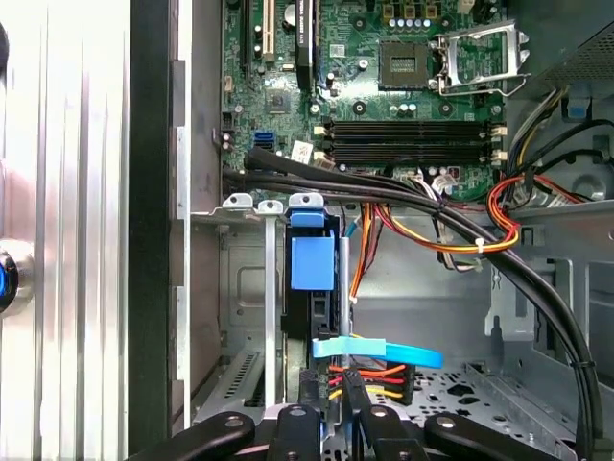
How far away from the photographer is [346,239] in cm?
19.8

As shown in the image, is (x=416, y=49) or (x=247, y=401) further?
(x=416, y=49)

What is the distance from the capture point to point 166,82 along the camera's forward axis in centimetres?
17.4

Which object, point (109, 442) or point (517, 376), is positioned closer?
point (517, 376)

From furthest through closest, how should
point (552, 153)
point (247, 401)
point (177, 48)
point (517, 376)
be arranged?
point (552, 153)
point (517, 376)
point (247, 401)
point (177, 48)

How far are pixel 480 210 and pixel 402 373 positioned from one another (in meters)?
0.162

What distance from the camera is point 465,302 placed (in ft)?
1.126

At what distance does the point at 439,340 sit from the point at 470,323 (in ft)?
0.105

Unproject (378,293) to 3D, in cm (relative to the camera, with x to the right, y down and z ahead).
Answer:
(6.5, 5.3, 34.4)

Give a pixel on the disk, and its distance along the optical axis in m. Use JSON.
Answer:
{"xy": [312, 289], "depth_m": 0.188}

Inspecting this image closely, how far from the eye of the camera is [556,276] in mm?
324

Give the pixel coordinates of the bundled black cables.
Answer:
(385, 187)

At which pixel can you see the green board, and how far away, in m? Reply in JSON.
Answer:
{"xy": [385, 85], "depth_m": 0.328}

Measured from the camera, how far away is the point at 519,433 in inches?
8.89

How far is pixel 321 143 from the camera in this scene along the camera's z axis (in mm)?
323

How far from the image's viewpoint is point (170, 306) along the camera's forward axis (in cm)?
17.5

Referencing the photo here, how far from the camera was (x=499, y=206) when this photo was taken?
0.310m

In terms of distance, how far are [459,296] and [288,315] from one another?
212 millimetres

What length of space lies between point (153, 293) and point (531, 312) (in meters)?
0.263

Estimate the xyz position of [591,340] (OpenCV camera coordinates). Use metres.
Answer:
(0.171, 0.064, 0.226)

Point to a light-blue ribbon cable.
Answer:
(379, 350)
